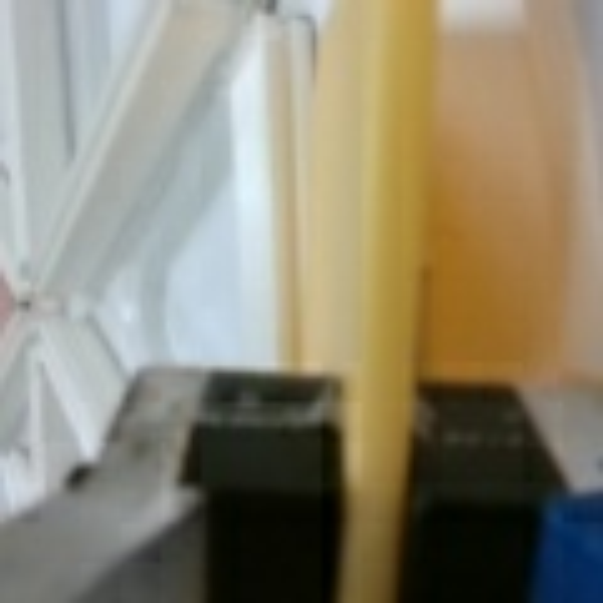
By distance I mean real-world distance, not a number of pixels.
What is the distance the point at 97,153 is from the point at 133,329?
37 mm

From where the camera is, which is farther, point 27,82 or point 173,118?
point 27,82

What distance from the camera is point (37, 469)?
0.583 ft

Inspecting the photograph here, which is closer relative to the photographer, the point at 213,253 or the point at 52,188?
the point at 213,253

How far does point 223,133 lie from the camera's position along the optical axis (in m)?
0.12

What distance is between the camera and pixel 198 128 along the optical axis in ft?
0.39

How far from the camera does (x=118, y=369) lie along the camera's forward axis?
0.504 ft

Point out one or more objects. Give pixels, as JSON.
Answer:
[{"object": "cheese", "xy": [364, 253]}]

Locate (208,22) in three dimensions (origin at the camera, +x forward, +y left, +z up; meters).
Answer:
(0.107, 0.016, 0.042)

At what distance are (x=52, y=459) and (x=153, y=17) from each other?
0.354 ft

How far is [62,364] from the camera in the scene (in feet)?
0.50

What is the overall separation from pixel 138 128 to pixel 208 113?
1.4cm

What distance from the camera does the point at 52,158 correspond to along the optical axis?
170 mm

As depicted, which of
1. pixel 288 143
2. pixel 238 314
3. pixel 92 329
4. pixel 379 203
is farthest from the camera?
pixel 92 329

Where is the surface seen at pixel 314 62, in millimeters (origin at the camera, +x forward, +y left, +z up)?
(102, 2, 35)

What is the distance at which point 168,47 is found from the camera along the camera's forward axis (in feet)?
0.36

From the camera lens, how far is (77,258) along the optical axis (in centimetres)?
15.3
